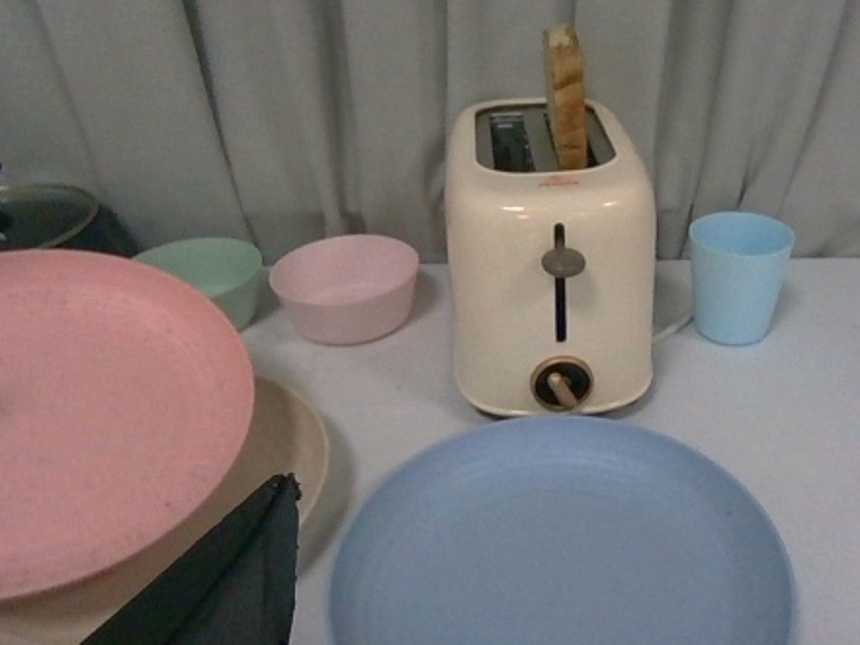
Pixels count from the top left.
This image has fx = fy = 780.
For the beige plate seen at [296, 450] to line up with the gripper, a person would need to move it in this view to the right.
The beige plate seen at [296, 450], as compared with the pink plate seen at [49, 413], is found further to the right in the image.
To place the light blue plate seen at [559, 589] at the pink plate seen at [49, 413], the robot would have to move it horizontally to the left in the image.
